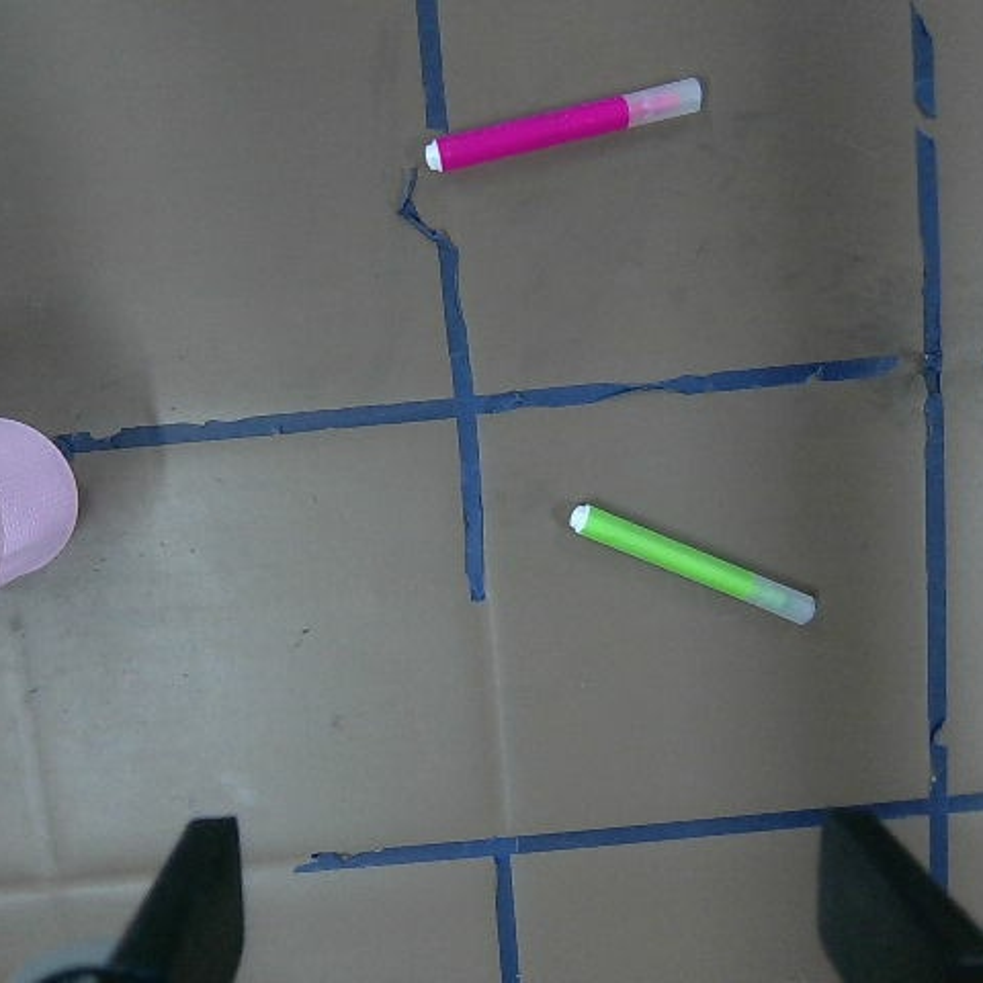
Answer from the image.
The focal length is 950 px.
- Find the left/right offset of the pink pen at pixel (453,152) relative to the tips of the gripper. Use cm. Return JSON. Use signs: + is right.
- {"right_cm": -1.4}
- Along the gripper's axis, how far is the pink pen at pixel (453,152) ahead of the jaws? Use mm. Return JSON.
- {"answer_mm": 314}
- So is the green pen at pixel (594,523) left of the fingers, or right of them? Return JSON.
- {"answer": "right"}
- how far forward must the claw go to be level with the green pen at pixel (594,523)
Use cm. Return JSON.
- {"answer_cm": 32.2}
